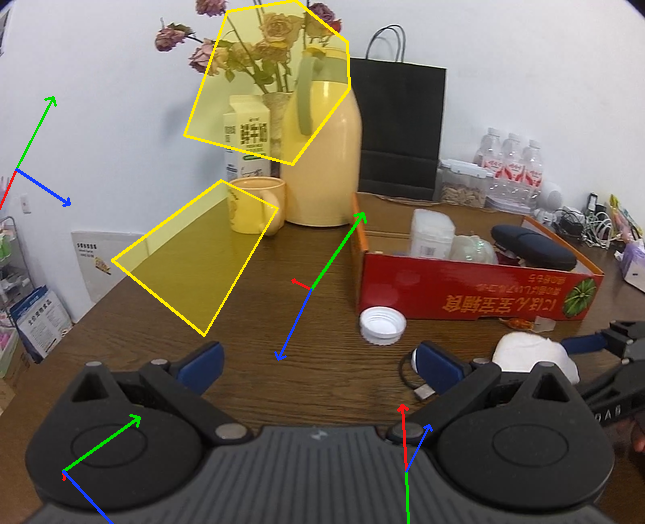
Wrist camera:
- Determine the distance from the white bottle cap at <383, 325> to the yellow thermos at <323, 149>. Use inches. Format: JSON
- {"result_in": 12.2}
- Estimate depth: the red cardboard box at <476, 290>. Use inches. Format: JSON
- {"result_in": 10.7}
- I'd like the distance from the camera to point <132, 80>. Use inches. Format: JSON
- {"result_in": 24.7}
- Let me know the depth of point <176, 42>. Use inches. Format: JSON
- {"result_in": 17.1}
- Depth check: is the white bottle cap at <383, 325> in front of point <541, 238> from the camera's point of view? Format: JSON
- {"result": true}
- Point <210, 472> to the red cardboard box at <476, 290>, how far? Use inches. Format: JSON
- {"result_in": 11.3}
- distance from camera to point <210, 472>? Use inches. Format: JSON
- {"result_in": 1.7}
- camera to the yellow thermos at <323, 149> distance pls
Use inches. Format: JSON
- {"result_in": 17.8}
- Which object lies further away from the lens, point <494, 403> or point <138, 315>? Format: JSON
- {"result": "point <138, 315>"}
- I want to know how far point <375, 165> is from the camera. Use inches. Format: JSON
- {"result_in": 23.3}
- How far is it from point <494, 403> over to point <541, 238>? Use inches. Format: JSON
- {"result_in": 13.2}
